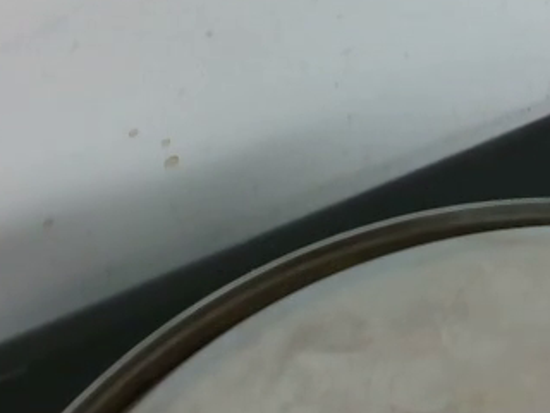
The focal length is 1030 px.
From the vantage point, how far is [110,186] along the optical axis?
1.098 ft

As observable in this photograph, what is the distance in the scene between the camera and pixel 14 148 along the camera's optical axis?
1.001 ft

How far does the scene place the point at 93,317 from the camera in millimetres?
364

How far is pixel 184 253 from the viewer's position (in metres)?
0.380

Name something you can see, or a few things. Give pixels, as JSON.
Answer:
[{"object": "lid", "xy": [471, 381]}]

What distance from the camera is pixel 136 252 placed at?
1.196 feet

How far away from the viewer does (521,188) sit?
0.398 metres

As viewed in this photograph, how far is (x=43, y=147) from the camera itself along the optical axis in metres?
0.310

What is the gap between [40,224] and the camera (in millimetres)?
330

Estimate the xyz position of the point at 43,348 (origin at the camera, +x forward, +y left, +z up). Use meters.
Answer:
(0.356, 0.079, -0.049)
